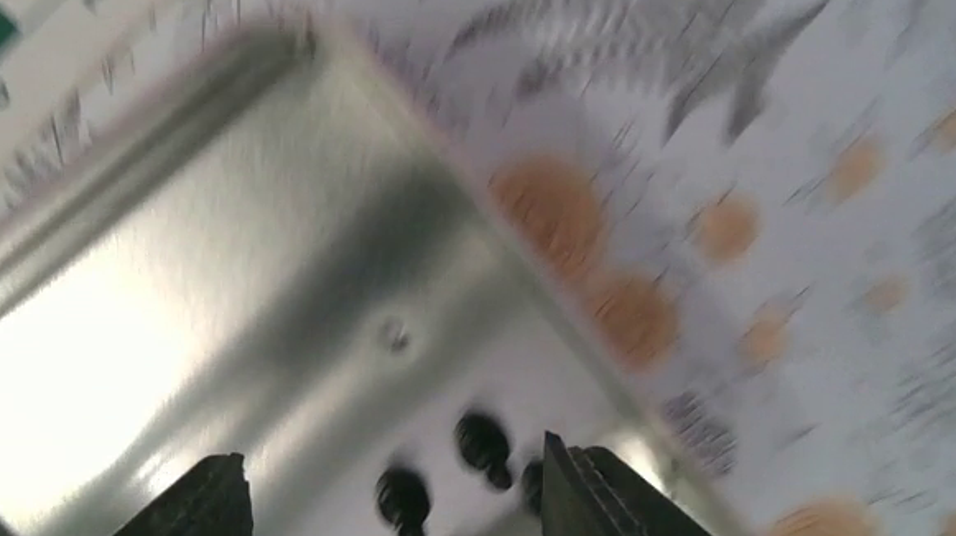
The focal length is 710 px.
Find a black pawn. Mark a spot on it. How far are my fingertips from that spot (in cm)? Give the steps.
Where the fingertips would meet: at (412, 492), depth ≈ 9.5 cm
Black pawn: at (484, 448), depth ≈ 19.8 cm
Forward = object depth - fingertip depth = 19.8 - 9.5 = 10.3 cm
Right of the fingertips ≈ 2.2 cm
Down from the fingertips ≈ 2.4 cm
Total distance = √(forward² + right² + down²) = √(10.3² + 2.2² + 2.4²) = 10.8 cm
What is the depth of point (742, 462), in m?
0.22
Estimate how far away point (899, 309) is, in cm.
21.7
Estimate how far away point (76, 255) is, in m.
0.19
